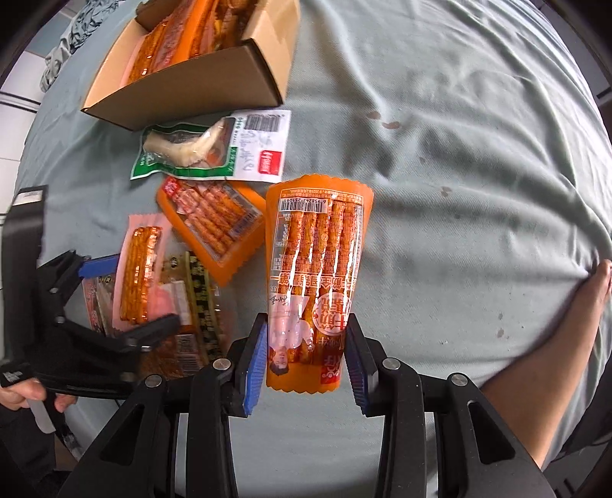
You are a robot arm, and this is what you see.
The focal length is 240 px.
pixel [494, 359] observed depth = 0.14 meters
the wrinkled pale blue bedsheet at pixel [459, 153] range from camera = 0.14 meters
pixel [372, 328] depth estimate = 0.15 meters
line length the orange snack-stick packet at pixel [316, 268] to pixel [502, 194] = 0.17 meters
